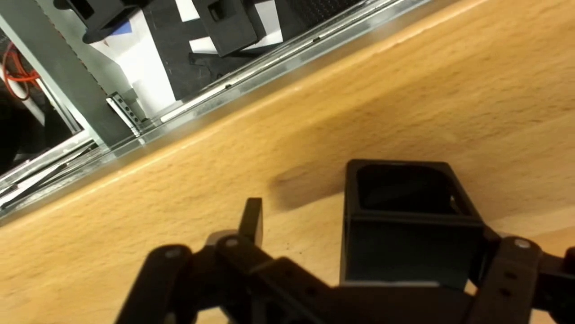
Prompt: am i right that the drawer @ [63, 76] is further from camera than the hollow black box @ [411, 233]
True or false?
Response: true

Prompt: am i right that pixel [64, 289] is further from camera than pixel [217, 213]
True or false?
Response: true

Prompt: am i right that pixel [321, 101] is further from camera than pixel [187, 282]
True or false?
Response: true

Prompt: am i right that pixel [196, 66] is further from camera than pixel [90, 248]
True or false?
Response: true

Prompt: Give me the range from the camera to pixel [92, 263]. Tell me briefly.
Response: 0.212 m or so.

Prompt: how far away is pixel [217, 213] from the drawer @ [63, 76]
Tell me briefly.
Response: Best guess: 0.315 m.

